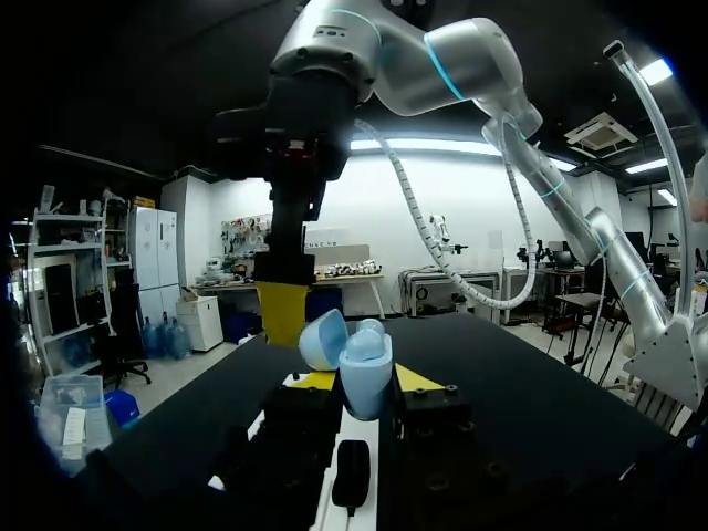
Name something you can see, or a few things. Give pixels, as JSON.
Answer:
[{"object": "lid", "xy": [321, 337]}]

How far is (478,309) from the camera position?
2933 mm

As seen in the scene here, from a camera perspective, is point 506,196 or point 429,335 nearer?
point 429,335

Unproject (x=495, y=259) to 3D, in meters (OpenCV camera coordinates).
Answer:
(1.603, -0.247, 2.703)

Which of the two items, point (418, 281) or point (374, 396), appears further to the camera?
point (418, 281)

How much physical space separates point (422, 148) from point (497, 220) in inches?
59.64

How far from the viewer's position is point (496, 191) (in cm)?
301.1

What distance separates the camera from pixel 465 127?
259.4 cm

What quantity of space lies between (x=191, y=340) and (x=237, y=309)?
101.8cm

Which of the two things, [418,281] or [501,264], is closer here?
[418,281]

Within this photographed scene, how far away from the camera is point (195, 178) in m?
2.729

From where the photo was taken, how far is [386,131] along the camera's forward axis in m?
2.662

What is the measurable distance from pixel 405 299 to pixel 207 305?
2372 mm

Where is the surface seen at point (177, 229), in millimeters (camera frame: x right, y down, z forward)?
(-2921, -743, 2584)

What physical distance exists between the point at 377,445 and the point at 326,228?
3136 millimetres

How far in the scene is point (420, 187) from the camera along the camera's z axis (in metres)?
3.056

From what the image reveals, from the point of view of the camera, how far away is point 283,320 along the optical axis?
10.4cm

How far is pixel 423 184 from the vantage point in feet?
10.017
